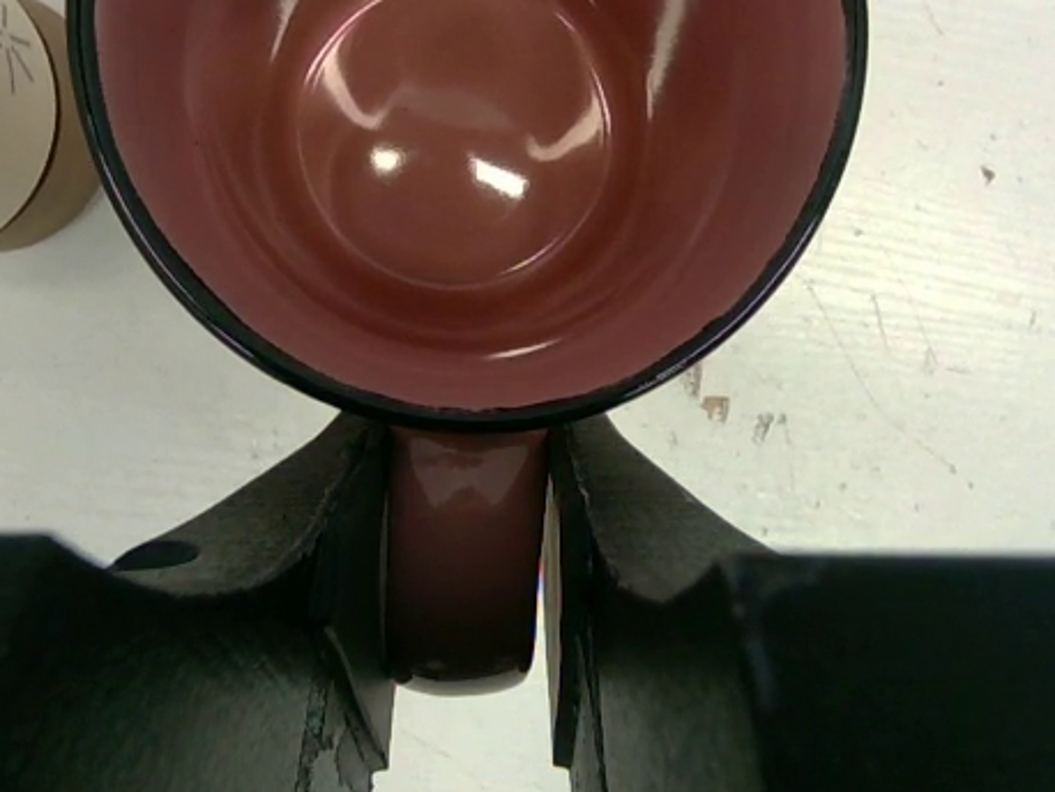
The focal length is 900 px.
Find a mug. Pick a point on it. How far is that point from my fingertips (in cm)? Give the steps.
Where the fingertips would meet: pixel (473, 429), depth ≈ 14.8 cm
Mug: pixel (471, 19), depth ≈ 13.1 cm
Ahead = object depth - fingertip depth = 13.1 - 14.8 = -1.7 cm
Right of the fingertips ≈ 0.1 cm
Down from the fingertips ≈ -6.3 cm
Distance = sqrt(ahead^2 + right^2 + down^2) = sqrt((-1.7)^2 + 0.1^2 + (-6.3)^2) = 6.5 cm
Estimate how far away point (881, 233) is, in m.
0.245
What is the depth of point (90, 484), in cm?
24.4
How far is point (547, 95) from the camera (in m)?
0.134
